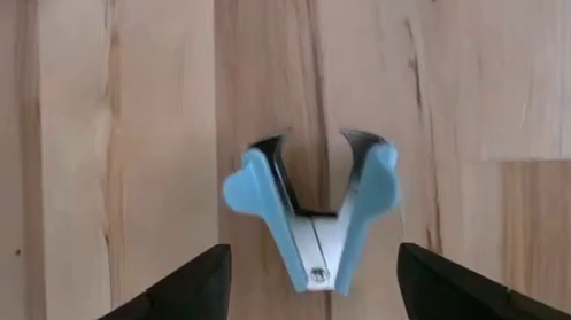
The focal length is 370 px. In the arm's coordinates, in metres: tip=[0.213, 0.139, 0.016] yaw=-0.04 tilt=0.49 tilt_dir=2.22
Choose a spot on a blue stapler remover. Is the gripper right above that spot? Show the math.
Blue stapler remover: pixel (307, 216)
Spot straight below the gripper: (331, 250)
Gap right in the picture ≈ -0.008 m
Gap up in the picture ≈ 0.011 m
Picture right, in the arm's axes = (cos(yaw), sin(yaw)) = (cos(-0.04), sin(-0.04)) = (0.999, -0.040)
Picture up, in the arm's axes = (-sin(yaw), cos(yaw)) = (0.040, 0.999)
Move = gap right * picture right + gap up * picture up = -0.008 * (0.999, -0.040) + 0.011 * (0.040, 0.999) = (-0.008, 0.011) m
Target = tip + move = (0.213, 0.139) + (-0.008, 0.011) = (0.205, 0.150) m
Length of the move = sqrt((-0.008)^2 + 0.011^2) = 0.014 m
Lined up (within 0.02 m)? 0.014 < 0.02, so yes
